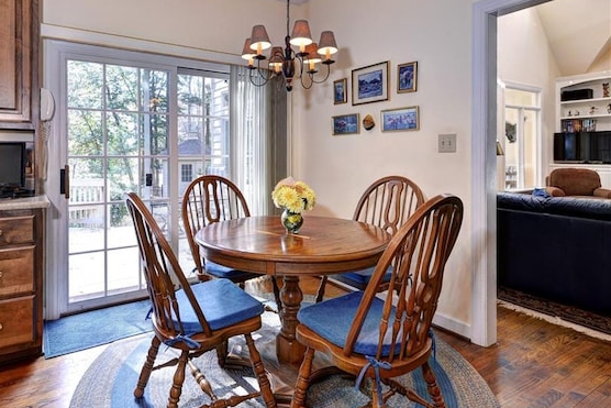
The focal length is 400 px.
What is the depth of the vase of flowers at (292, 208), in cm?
210.8
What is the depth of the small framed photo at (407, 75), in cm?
297.5
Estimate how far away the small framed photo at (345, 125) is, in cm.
358.0
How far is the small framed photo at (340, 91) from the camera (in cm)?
362.3
